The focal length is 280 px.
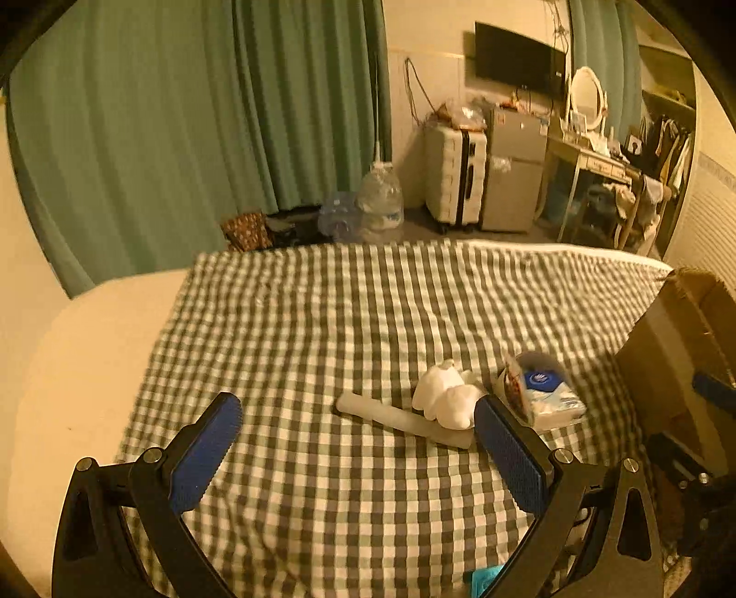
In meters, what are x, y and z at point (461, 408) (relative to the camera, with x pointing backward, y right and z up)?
(-0.195, 0.079, -0.070)

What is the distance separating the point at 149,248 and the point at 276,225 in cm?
99.4

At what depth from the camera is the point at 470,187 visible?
140.3cm

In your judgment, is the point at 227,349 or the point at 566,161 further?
the point at 566,161

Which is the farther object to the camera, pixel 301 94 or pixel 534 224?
pixel 534 224

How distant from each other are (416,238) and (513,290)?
1.335 metres

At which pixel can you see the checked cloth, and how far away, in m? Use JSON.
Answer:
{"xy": [350, 313], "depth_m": 0.316}

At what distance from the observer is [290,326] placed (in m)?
0.314

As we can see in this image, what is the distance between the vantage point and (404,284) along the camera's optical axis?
0.337m

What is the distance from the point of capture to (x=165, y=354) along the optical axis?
29.1cm

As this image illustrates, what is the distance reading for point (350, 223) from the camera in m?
1.472

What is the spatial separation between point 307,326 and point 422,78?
5.988 feet

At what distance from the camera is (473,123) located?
118.3 centimetres

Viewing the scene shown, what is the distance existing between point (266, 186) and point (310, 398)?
1.896 metres

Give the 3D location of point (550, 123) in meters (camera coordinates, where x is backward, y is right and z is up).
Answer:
(-1.270, 1.348, 1.323)

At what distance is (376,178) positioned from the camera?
1.310 m

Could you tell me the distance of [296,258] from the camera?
37.8 cm

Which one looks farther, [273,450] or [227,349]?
[227,349]
